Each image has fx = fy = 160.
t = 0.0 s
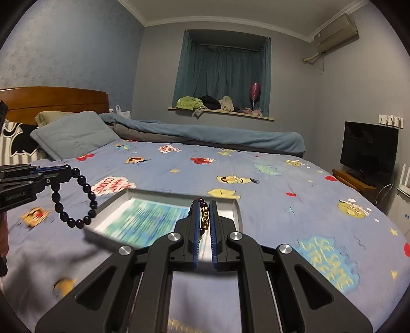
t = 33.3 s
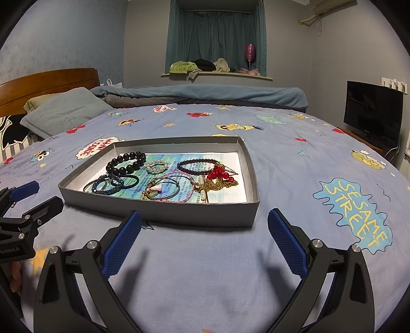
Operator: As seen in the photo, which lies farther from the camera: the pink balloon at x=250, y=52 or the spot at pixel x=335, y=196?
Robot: The pink balloon at x=250, y=52
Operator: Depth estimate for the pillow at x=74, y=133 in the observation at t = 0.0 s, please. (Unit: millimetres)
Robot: 778 millimeters
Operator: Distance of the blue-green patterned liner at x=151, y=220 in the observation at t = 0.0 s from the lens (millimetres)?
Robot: 323 millimeters
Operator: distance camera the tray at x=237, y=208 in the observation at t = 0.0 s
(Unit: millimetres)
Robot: 332 millimeters
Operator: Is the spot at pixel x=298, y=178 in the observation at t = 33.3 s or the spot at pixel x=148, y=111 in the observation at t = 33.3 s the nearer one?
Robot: The spot at pixel x=298, y=178 in the observation at t = 33.3 s
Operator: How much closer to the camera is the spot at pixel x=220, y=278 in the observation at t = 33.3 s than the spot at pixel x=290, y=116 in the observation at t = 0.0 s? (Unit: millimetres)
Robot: 1997 millimeters
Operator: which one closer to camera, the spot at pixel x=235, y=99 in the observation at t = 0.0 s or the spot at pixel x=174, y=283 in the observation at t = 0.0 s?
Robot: The spot at pixel x=174, y=283 in the observation at t = 0.0 s
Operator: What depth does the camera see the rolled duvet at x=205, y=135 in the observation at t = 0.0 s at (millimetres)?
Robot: 1216 millimeters
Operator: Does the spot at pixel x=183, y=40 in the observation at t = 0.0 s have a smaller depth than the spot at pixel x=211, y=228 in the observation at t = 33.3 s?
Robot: No
